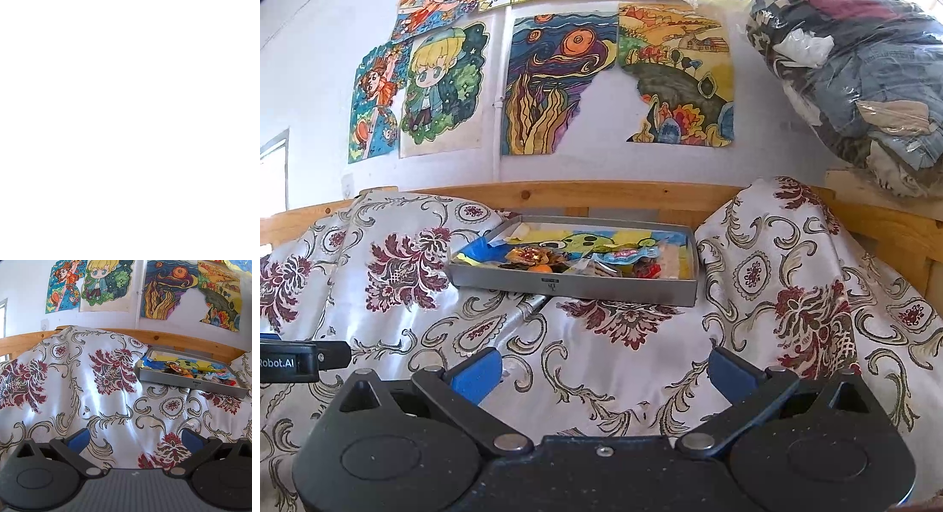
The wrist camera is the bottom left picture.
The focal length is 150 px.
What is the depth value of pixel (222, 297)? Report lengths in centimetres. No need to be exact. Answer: 51 centimetres.
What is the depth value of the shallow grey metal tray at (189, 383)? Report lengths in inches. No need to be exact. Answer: 15 inches.
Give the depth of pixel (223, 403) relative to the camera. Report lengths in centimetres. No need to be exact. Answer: 33 centimetres.
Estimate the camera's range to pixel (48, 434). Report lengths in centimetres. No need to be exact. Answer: 22 centimetres.
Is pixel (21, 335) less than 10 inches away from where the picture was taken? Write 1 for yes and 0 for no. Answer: 0
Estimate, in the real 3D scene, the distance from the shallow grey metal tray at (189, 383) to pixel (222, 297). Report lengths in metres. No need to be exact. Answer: 0.56 metres.
